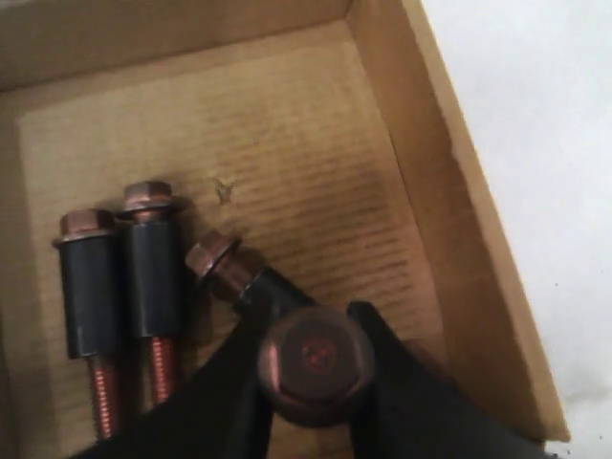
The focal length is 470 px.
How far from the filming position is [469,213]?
130mm

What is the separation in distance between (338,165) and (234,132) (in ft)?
0.13

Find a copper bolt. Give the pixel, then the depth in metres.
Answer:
[316, 367], 0.078 metres

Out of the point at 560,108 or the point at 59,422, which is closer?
the point at 59,422

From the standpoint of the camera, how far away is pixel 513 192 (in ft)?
0.57

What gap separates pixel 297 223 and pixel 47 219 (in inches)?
3.35

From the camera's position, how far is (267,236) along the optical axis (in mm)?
164

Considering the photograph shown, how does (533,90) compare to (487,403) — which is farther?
(533,90)

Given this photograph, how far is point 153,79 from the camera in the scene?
0.578 ft

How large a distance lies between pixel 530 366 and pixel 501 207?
0.222 ft

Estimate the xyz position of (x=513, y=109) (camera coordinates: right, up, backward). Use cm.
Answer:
(7.8, 3.8, -18.0)

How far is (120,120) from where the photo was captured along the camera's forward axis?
172mm

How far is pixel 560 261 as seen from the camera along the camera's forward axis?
167 mm

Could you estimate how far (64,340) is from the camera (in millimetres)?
153

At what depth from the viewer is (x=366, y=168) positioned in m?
0.17

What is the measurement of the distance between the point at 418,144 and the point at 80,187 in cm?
11.6

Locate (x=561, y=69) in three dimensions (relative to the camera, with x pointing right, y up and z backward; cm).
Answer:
(9.9, 5.4, -18.5)

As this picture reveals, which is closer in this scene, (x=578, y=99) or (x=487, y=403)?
(x=487, y=403)
